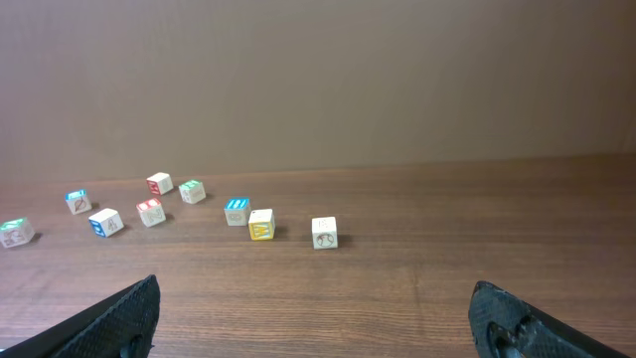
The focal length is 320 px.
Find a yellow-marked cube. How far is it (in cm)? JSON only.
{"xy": [261, 223], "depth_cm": 43.1}
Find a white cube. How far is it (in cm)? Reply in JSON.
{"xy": [323, 224], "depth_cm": 40.9}
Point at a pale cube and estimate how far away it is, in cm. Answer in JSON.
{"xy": [106, 224], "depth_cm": 48.3}
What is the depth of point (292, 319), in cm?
31.4
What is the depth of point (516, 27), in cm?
51.0
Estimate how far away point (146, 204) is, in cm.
50.7
